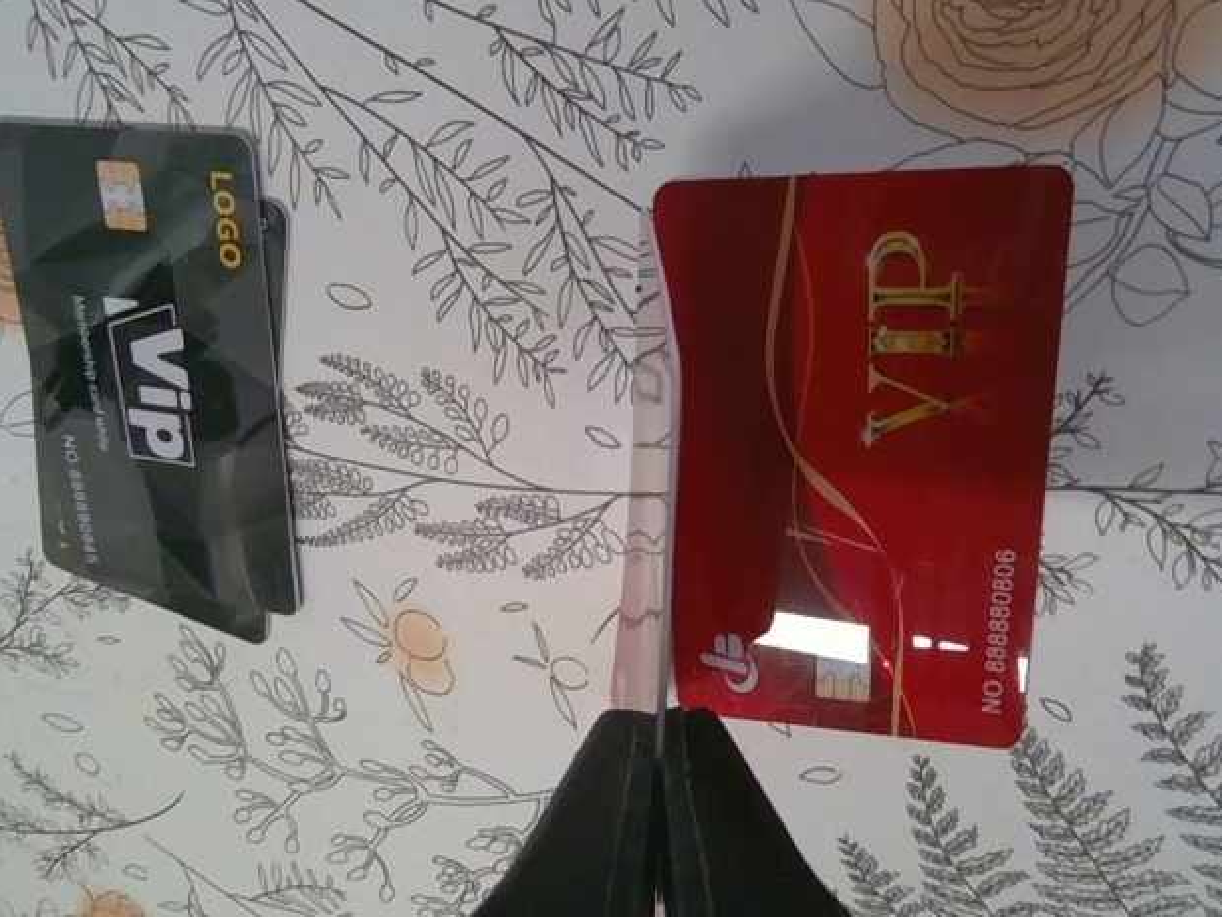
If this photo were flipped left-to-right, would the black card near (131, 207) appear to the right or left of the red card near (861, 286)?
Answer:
right
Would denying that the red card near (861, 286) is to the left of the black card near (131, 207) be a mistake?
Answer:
no
